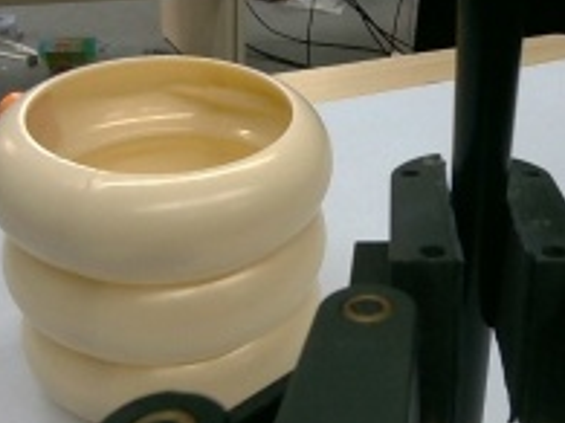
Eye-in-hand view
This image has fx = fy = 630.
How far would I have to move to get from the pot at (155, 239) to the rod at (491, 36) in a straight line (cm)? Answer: 11.9
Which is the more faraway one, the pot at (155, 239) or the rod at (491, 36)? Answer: pot
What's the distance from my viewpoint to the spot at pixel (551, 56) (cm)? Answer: 58.5
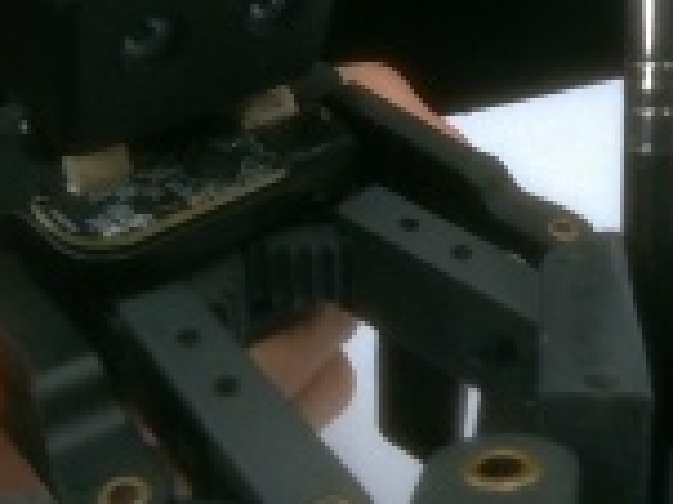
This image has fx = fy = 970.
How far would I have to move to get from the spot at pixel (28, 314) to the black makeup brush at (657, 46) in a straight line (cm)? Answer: 9.3
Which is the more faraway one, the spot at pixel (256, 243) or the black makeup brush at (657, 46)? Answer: spot at pixel (256, 243)
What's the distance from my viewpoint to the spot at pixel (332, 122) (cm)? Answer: 17.0
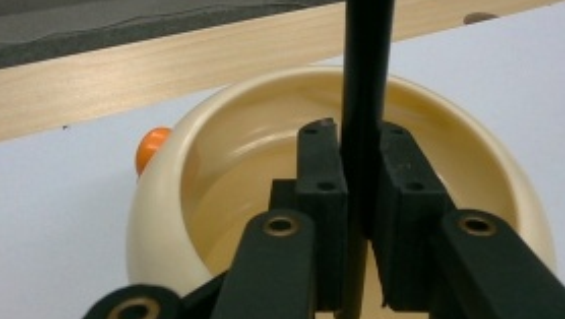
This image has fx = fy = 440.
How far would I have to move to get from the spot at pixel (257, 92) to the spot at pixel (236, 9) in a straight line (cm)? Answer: 161.5
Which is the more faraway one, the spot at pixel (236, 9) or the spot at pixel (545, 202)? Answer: spot at pixel (236, 9)
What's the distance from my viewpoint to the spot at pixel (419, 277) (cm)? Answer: 8.4
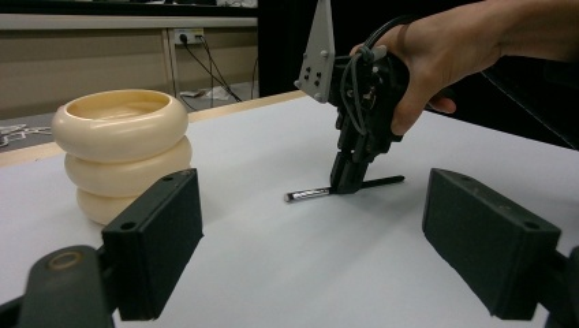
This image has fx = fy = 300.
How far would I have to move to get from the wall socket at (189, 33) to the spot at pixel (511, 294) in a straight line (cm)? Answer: 178.4
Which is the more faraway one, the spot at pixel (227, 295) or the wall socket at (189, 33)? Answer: wall socket at (189, 33)
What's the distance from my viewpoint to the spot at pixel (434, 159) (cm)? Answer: 41.5
